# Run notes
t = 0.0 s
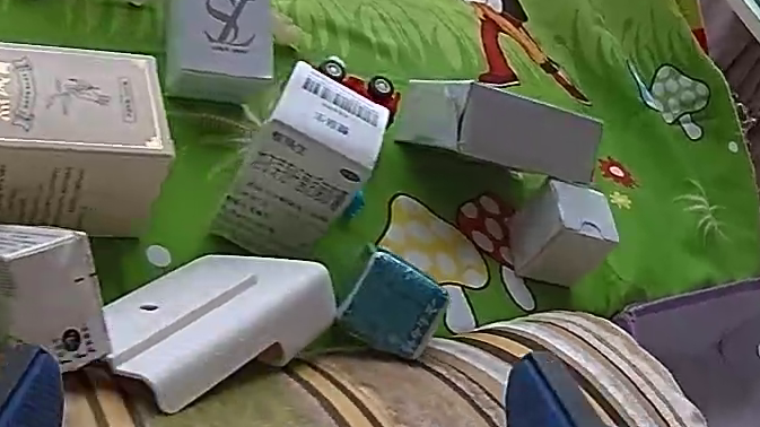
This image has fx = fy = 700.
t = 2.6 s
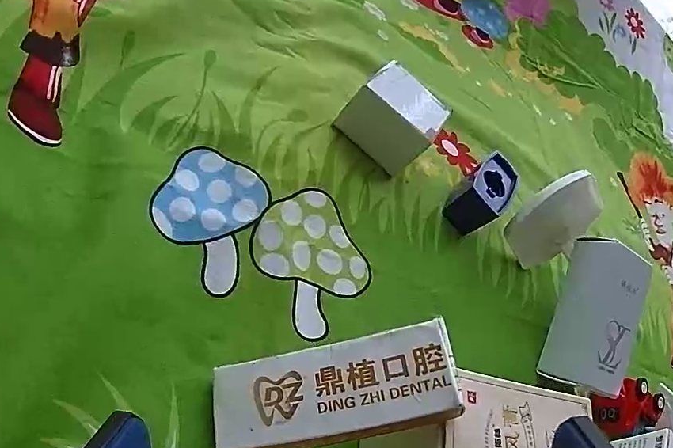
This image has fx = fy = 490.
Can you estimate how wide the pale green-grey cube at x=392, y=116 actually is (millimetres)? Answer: 44 mm
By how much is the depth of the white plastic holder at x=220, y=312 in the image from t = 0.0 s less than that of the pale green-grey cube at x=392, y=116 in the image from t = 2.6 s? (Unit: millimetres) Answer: 33 mm
